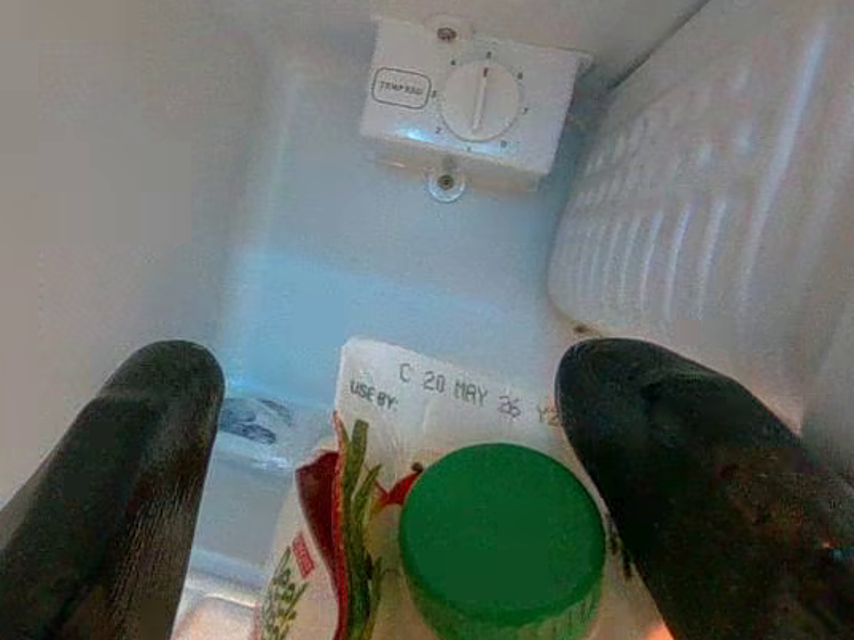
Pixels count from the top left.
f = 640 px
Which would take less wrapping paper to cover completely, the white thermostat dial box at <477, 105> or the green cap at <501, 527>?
The green cap
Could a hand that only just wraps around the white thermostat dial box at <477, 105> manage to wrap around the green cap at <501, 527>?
Yes
